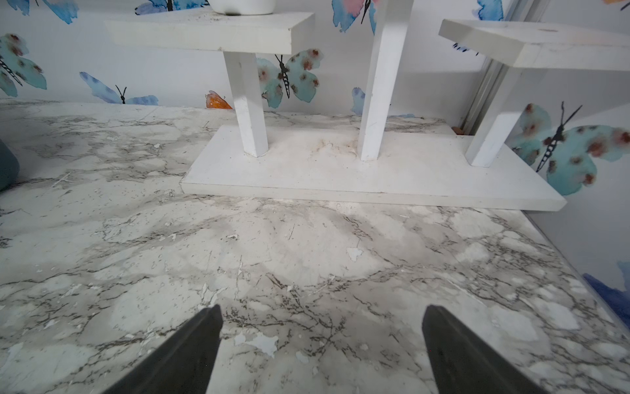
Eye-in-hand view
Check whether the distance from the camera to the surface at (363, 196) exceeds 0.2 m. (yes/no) Yes
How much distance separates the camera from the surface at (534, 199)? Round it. 0.26 m
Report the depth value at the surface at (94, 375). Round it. 0.15 m
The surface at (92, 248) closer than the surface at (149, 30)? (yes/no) No
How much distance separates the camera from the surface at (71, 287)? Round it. 0.19 m
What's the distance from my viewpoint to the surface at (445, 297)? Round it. 0.19 m
